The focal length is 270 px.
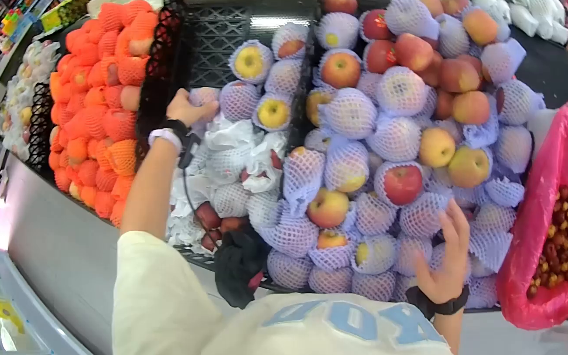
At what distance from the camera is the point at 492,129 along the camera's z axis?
36.2 cm

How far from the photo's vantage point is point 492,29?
353 millimetres

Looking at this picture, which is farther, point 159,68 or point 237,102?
point 159,68

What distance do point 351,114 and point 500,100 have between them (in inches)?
11.32

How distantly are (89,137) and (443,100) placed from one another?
85.1 centimetres

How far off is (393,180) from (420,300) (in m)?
0.199

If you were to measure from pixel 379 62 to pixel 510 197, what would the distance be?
0.348m

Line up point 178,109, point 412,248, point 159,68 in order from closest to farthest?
point 412,248, point 178,109, point 159,68

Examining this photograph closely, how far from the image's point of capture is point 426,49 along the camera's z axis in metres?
0.353

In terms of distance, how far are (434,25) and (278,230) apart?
44.6cm

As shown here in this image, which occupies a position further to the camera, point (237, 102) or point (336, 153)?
point (237, 102)

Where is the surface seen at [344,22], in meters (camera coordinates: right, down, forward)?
(0.114, -0.293, 0.439)

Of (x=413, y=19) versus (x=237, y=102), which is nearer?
(x=413, y=19)

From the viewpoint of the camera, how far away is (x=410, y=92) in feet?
1.218

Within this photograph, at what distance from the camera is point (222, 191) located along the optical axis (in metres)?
0.562

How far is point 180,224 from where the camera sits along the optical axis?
23.41 inches

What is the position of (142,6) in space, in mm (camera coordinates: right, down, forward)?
(-372, -416, 506)

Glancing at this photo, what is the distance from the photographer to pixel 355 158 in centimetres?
40.9

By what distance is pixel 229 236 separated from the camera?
0.535 meters

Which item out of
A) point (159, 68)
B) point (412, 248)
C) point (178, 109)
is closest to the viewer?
point (412, 248)

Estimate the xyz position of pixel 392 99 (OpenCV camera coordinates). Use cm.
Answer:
(17.2, -12.1, 38.5)

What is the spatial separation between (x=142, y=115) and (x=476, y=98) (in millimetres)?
691

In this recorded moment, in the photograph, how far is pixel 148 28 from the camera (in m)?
0.490
